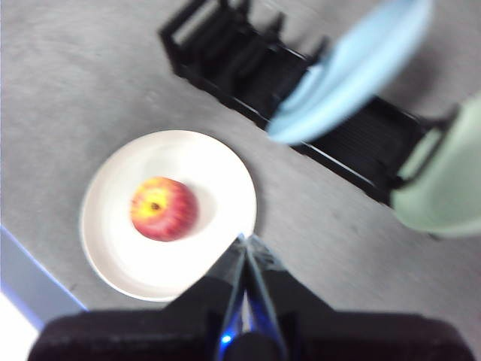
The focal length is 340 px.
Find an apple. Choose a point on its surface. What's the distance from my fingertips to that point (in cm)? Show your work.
Where the fingertips would meet: pixel (246, 245), depth ≈ 13.4 cm
Apple: pixel (164, 208), depth ≈ 34.2 cm
Ahead = object depth − fingertip depth = 34.2 − 13.4 = 20.8 cm
Right of the fingertips ≈ -8.3 cm
Down from the fingertips ≈ 0.4 cm
Straight-line distance = √(ahead² + right² + down²) = √(20.8² + (-8.3)² + 0.4²) = 22.4 cm
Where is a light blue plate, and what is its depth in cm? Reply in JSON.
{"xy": [333, 95], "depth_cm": 26.8}
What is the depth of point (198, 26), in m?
0.431
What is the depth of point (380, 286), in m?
0.368
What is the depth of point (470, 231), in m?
0.260
